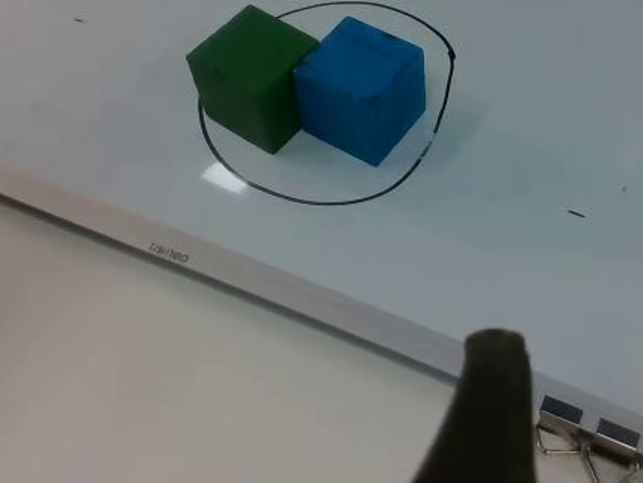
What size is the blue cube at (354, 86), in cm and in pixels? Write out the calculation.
Real size ≈ 6.9 cm
Edges: (304, 61), (416, 117)
Apparent size = sqrt((416 - 304)^2 + (117 - 61)^2) = 125 px
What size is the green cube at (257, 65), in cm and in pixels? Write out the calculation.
Real size ≈ 6.4 cm
Edges: (224, 126), (281, 23)
Apparent size = sqrt((281 - 224)^2 + (126 - 23)^2) = 118 px
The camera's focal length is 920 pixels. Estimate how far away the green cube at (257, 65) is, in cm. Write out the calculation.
Distance from the camera = focal length * real size / apparent size = 920 * 6.4 / 118 = 49.9 cm
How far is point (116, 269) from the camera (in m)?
0.453
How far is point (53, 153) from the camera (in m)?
0.500
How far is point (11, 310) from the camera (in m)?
0.440
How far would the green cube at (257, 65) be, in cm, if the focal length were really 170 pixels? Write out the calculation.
Distance from the camera = focal length * real size / apparent size = 170 * 6.4 / 118 = 9.2 cm
